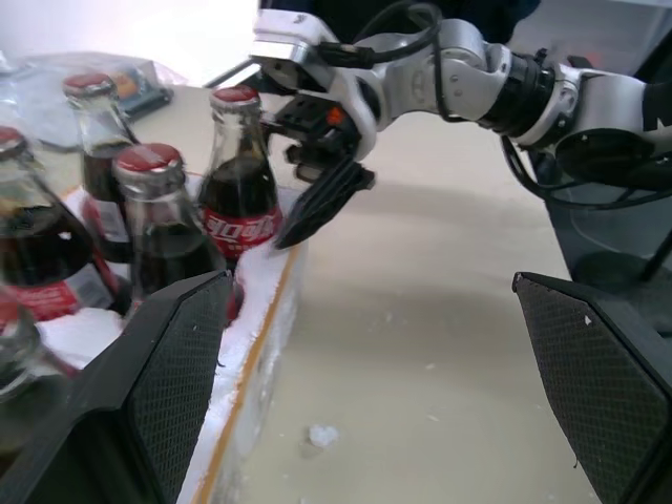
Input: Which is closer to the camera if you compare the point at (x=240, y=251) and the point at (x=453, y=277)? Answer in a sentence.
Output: The point at (x=240, y=251) is the nearer one.
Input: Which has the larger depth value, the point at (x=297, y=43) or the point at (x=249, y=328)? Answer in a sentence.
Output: The point at (x=297, y=43) is more distant.
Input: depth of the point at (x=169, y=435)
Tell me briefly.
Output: Roughly 6.7 cm from the viewpoint.
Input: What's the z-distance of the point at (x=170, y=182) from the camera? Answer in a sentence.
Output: It's about 18.2 cm away.
